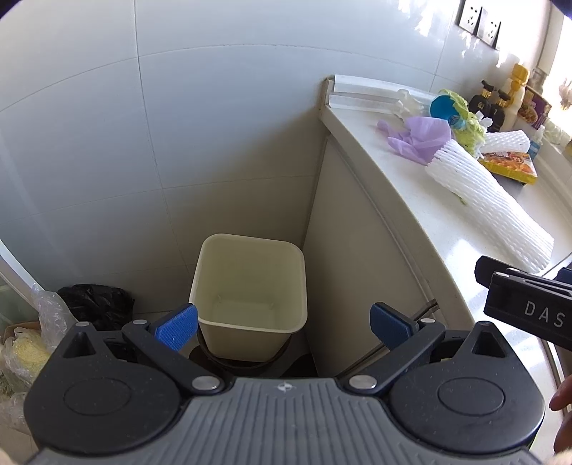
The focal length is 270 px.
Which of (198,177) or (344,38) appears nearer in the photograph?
(344,38)

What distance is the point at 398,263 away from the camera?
323mm

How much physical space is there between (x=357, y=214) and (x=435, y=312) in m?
0.22

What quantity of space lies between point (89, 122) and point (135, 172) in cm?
14.4

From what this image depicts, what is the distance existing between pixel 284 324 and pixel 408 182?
1.336ft

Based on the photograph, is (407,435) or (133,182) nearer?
(407,435)

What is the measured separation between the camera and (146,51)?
281mm

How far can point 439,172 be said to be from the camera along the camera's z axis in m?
0.29

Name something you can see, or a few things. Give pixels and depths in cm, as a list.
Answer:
- empty bin (250, 286): 66.0 cm

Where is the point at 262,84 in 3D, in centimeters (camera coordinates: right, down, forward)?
(-3.9, -26.7, 38.8)

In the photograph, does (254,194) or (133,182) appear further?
(254,194)

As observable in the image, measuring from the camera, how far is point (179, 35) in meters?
0.28

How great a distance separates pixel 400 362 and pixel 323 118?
46.8cm

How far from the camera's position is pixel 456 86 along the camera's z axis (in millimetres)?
441

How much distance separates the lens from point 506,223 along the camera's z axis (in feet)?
0.79

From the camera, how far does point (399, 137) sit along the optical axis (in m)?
0.36

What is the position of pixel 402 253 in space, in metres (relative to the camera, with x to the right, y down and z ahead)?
(0.149, 0.015, 0.313)

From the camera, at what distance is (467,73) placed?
0.41 meters
